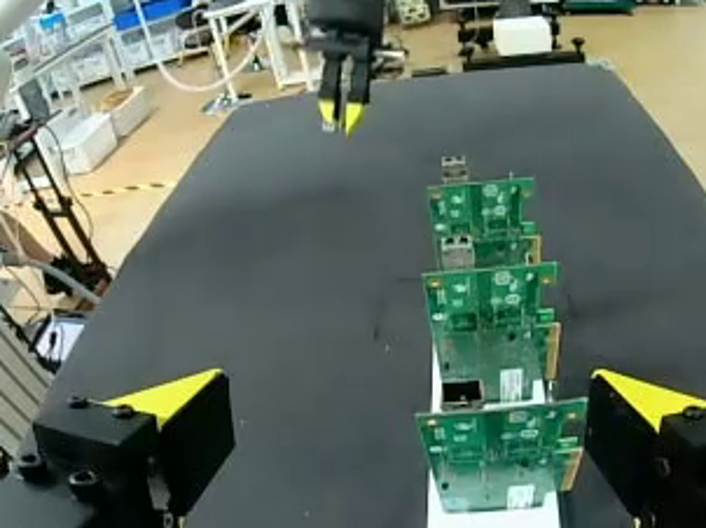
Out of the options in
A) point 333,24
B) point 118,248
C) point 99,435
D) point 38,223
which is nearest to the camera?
point 99,435

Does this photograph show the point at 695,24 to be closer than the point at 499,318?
No

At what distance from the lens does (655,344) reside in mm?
320

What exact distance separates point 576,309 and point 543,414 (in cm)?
23.1

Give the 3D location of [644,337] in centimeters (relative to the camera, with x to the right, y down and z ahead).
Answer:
(21.8, 6.2, 32.8)

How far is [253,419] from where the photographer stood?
372 mm

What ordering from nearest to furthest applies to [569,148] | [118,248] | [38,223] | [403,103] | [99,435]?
1. [99,435]
2. [569,148]
3. [403,103]
4. [118,248]
5. [38,223]

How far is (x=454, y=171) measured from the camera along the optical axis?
0.943 feet

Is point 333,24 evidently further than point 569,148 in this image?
No

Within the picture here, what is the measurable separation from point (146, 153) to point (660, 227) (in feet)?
9.835

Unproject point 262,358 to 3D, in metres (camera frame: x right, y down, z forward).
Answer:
(-0.079, 0.082, 0.420)

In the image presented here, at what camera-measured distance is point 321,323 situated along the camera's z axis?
1.428 feet

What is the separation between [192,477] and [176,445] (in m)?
0.011

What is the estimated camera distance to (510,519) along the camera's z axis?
0.254 meters

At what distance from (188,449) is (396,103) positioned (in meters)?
0.721

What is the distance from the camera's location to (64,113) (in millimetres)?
3488

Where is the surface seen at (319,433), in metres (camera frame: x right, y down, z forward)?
(-0.027, 0.124, 0.349)

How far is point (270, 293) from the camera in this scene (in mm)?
482

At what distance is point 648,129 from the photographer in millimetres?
531

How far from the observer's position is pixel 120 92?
346.9 centimetres

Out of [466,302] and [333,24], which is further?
[333,24]

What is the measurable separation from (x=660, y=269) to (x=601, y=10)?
3.728 metres

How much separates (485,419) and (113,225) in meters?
2.451
